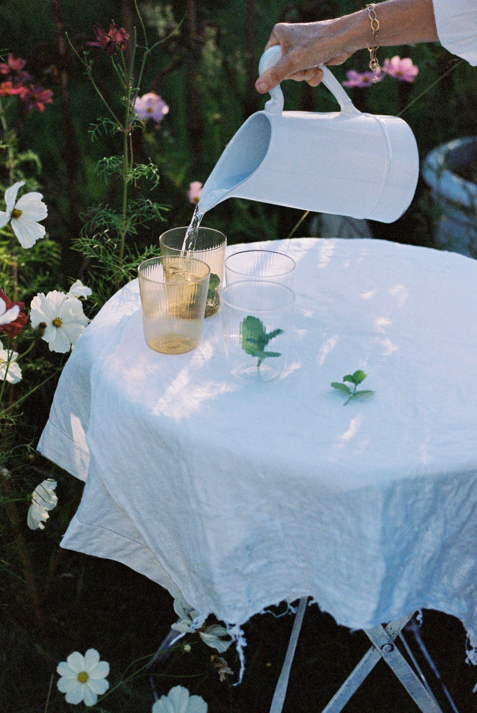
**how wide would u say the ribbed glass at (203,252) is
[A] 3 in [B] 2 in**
A

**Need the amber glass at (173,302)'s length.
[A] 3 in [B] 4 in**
B

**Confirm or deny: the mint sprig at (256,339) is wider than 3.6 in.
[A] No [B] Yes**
A

